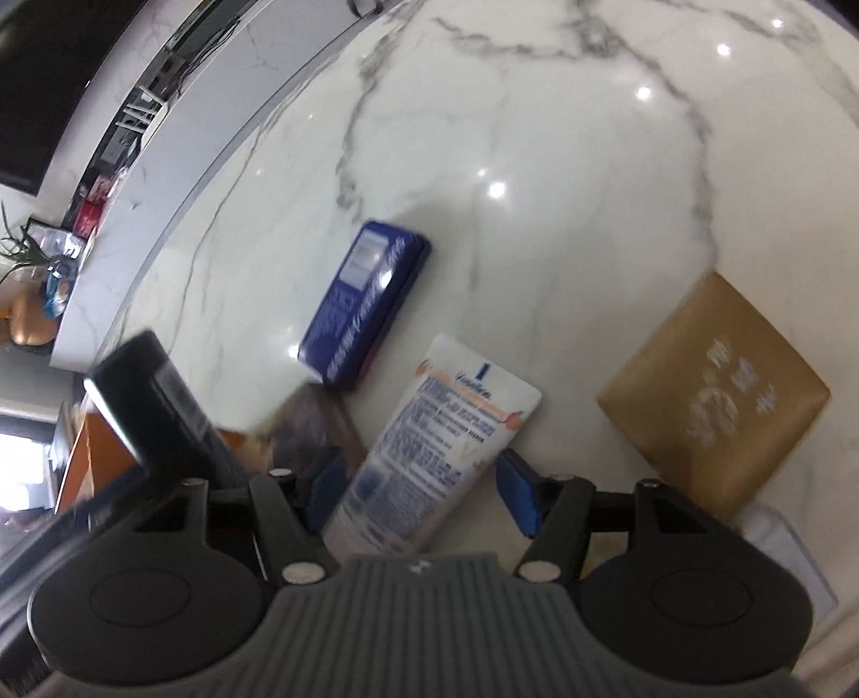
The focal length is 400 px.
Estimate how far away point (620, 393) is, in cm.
10.7
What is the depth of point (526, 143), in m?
0.184
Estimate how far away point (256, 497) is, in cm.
8.1
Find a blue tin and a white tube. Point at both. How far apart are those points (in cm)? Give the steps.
Blue tin: pixel (365, 306), depth ≈ 19.8 cm
White tube: pixel (430, 441), depth ≈ 15.5 cm
Gap in the image plane ≈ 6.6 cm
Depth gap = 19.8 - 15.5 = 4.3 cm
Straight-line distance = √(gap in the image plane² + depth gap²) = √(6.6² + 4.3²) = 7.9 cm
